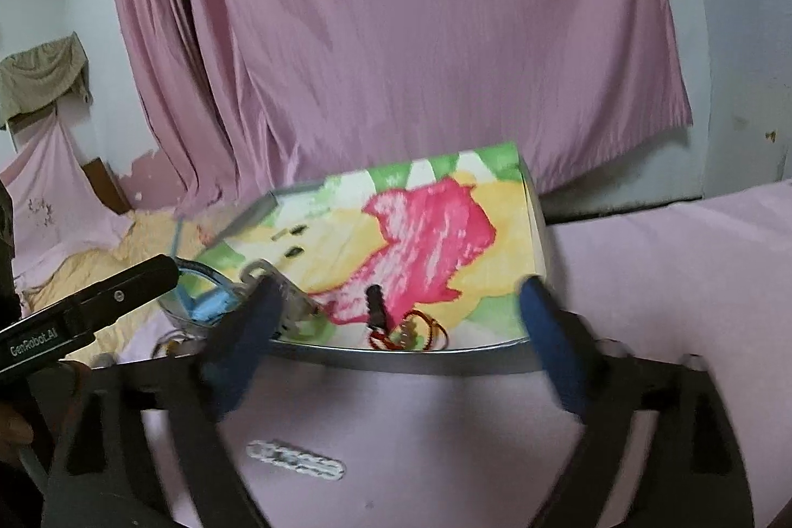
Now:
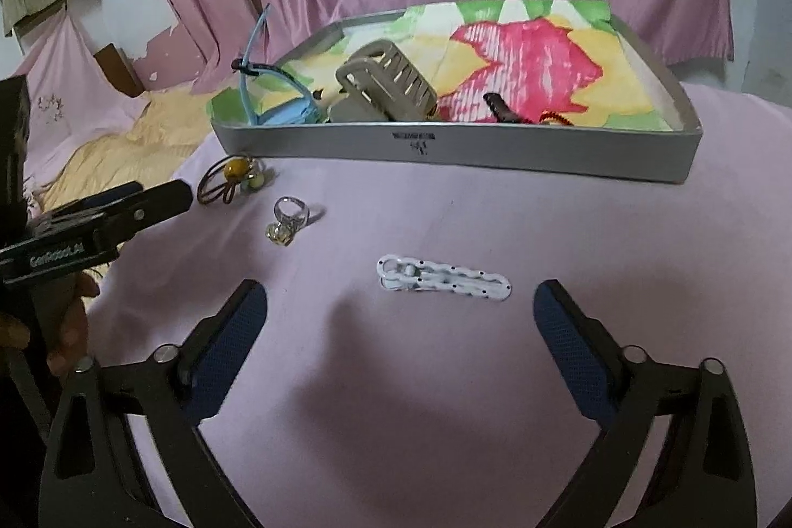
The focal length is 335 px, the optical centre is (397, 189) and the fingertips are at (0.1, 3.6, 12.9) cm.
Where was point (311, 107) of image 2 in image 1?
[231, 298]
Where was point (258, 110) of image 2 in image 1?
[193, 294]
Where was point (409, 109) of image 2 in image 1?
[296, 310]
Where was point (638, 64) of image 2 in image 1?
[533, 220]
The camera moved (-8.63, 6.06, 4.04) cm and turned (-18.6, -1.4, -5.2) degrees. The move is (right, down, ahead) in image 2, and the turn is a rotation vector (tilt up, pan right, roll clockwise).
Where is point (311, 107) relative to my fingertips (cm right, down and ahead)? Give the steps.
Same point in image 1: (231, 298)
Lens distortion: too large to triangulate
Depth ≈ 25.3 cm
Right of the camera ≈ -6.8 cm
Down from the camera ≈ -6.5 cm
From the fingertips = (right, down, depth) − fingertips = (-6.8, -6.5, 25.3) − (0.1, 3.6, 12.9) = (-6.9, -10.1, 12.4) cm
Would the fingertips close on that exact spot? no
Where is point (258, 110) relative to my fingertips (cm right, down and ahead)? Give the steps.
Same point in image 1: (193, 294)
Lens distortion: too large to triangulate
Depth ≈ 28.8 cm
Right of the camera ≈ -13.0 cm
Down from the camera ≈ -7.3 cm
From the fingertips = (right, down, depth) − fingertips = (-13.0, -7.3, 28.8) − (0.1, 3.6, 12.9) = (-13.1, -10.9, 15.9) cm
Would the fingertips close on that exact spot? no
